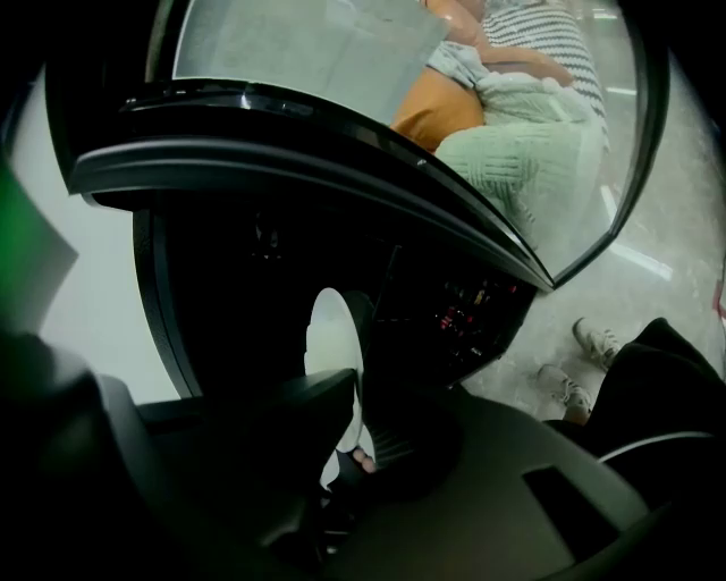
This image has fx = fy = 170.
camera to the spot at (489, 150) distance pls
Roughly is fine. -> 256 mm
Where along the depth axis is the spot at (472, 145), counting from the camera? Roughly is fine. -> 281 mm
Tell me the distance from the viewpoint to the spot at (508, 371). Roughly is fine. -> 673 mm
Taking the spot at (442, 157) as the reference, how far behind it is the spot at (488, 380) in depth? Roughly is fine. -> 395 mm
Is the spot at (505, 394) farther from the camera than the spot at (504, 202), or is it the other way around? -> the spot at (505, 394)
